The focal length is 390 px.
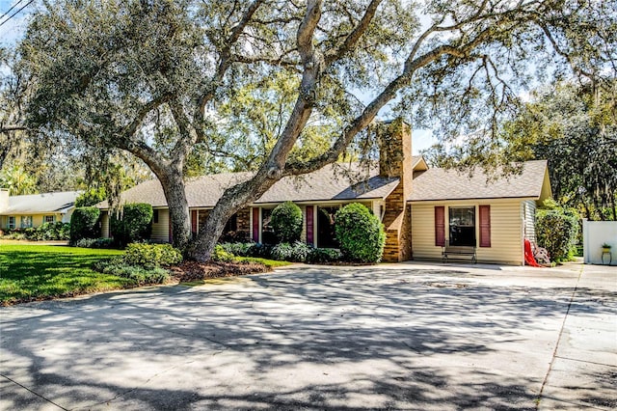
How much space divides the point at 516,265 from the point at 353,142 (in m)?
7.58

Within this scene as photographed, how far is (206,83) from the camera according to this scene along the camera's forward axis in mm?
9383

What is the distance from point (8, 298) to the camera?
22.2 feet

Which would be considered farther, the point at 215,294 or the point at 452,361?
the point at 215,294

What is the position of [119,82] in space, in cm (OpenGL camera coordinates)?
(-421, 273, -868)

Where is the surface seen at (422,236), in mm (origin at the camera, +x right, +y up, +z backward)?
(4752, -1303, -16234)

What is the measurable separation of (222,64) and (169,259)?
592cm

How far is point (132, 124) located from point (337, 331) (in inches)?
296

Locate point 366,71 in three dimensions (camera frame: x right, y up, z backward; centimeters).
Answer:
(190, 435, -1272)

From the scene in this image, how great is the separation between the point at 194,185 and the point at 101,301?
53.3 ft

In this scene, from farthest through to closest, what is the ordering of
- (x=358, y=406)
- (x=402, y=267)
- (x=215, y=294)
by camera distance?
1. (x=402, y=267)
2. (x=215, y=294)
3. (x=358, y=406)

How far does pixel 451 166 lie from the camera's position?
551 inches

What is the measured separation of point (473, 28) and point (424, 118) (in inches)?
124

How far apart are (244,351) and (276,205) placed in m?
13.1

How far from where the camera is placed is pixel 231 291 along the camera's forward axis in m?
8.30

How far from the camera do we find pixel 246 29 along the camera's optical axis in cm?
1261

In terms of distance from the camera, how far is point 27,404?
3014 millimetres

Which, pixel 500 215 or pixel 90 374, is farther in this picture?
pixel 500 215

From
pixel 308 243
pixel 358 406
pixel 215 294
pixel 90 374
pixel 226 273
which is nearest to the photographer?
pixel 358 406

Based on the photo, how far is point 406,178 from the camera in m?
16.2

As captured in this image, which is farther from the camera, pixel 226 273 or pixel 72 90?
pixel 226 273

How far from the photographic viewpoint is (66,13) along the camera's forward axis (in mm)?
9070

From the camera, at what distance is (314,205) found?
55.1 ft
